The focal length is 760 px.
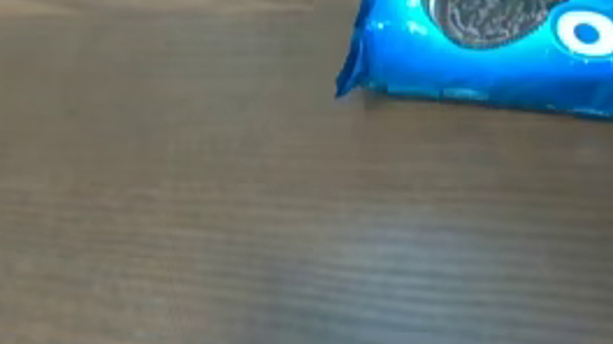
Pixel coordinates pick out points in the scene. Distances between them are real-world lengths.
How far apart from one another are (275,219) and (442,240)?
53 mm

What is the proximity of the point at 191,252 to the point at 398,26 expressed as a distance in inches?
3.92

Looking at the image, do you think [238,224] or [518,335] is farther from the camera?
[238,224]

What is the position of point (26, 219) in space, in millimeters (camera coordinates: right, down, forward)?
(-102, 18, 262)

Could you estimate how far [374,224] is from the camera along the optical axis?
25.3 centimetres

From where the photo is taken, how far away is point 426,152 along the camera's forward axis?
0.269 meters

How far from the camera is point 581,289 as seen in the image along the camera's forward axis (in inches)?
9.26

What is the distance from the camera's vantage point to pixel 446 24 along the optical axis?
0.820 feet

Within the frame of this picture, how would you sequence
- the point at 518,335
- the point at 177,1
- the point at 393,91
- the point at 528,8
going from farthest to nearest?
the point at 177,1, the point at 393,91, the point at 528,8, the point at 518,335

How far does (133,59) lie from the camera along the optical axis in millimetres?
308

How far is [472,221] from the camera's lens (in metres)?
0.251

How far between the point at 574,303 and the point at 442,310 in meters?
0.036

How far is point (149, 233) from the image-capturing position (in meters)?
0.255

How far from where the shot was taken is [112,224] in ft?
0.848

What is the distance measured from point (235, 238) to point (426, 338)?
67 mm

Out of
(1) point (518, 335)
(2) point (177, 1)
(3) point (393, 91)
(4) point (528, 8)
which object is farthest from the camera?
(2) point (177, 1)

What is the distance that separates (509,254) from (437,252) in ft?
0.068

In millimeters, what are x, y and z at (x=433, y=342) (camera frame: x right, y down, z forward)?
(35, 49, 228)

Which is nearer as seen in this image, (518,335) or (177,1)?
(518,335)

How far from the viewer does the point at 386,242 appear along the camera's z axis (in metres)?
0.248

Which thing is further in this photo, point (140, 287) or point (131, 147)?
point (131, 147)

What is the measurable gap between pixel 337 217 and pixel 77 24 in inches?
6.06

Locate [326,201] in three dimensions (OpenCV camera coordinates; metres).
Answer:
(0.005, 0.010, 0.259)
